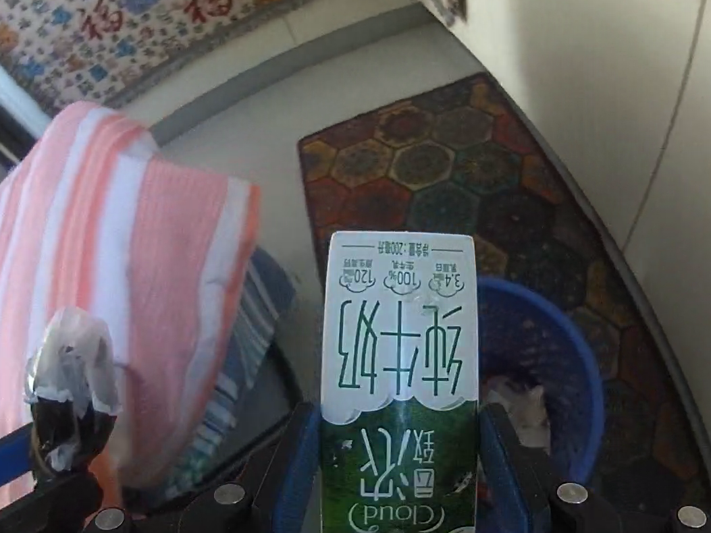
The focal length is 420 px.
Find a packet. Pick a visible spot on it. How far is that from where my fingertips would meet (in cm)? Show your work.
Where the fingertips would meet: pixel (400, 423), depth ≈ 12.9 cm
Packet: pixel (402, 313), depth ≈ 12.5 cm
Forward = object depth − fingertip depth = 12.5 − 12.9 = -0.4 cm
Right of the fingertips ≈ 0.1 cm
Down from the fingertips ≈ -3.5 cm
Distance = √(forward² + right² + down²) = √((-0.4)² + 0.1² + (-3.5)²) = 3.5 cm
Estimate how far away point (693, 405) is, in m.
0.44
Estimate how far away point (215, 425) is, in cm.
38.7
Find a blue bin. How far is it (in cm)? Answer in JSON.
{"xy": [529, 343], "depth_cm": 41.8}
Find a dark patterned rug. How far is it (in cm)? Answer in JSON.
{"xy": [439, 160], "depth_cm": 76.6}
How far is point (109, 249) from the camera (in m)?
0.23
